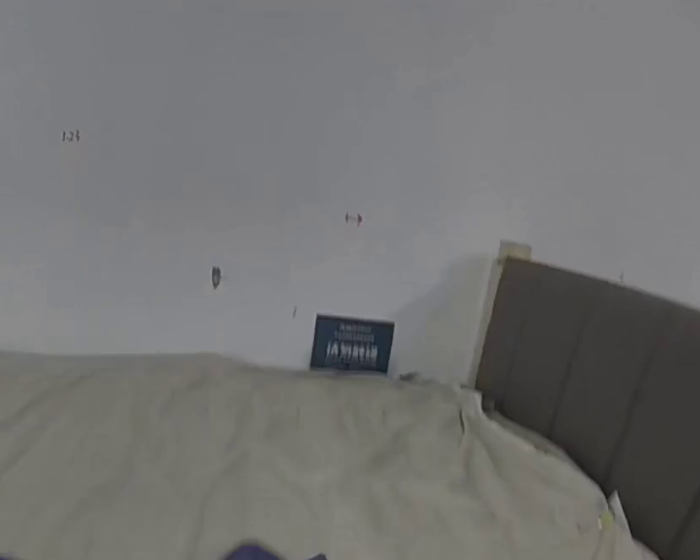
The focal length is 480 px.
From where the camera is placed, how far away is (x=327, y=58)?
956 mm

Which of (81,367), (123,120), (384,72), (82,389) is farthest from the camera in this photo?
(384,72)

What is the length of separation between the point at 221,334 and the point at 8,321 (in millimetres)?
494

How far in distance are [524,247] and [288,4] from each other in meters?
0.706

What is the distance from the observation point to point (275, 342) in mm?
1017

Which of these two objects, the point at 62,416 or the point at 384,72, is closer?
the point at 62,416

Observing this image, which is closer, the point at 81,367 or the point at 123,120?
the point at 81,367

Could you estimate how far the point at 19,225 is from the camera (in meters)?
0.865

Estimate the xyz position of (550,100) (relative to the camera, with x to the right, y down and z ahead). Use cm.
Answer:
(47.9, -44.5, 106.3)

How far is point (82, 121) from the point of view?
870 millimetres

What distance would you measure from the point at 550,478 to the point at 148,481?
51.8 cm

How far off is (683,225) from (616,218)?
27.0 cm

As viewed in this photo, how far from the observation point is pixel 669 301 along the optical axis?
0.537 m

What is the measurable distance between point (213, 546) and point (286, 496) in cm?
12.0

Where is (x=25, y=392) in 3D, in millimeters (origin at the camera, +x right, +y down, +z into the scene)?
(-524, 160, 641)

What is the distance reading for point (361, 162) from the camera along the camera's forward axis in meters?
1.002

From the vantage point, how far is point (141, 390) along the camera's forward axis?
0.730 m

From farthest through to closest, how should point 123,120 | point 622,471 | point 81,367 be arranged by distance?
1. point 123,120
2. point 81,367
3. point 622,471

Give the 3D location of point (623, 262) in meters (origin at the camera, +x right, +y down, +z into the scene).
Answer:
(0.724, -0.079, 1.164)

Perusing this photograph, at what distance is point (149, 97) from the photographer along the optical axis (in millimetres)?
894

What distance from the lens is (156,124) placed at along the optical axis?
0.906 m

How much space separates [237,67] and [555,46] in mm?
738

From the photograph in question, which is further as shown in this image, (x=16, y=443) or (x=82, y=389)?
(x=82, y=389)
